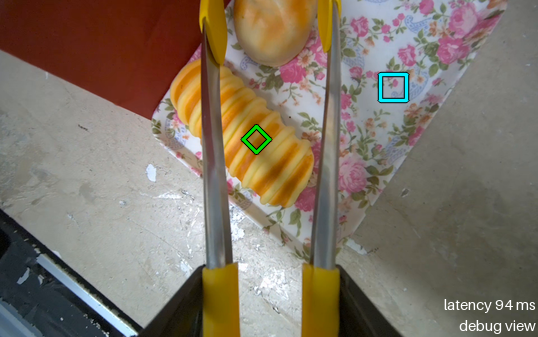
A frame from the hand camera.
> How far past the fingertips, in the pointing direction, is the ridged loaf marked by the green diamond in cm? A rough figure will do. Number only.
8
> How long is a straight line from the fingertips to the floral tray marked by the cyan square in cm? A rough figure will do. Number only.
19
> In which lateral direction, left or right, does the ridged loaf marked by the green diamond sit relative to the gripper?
left
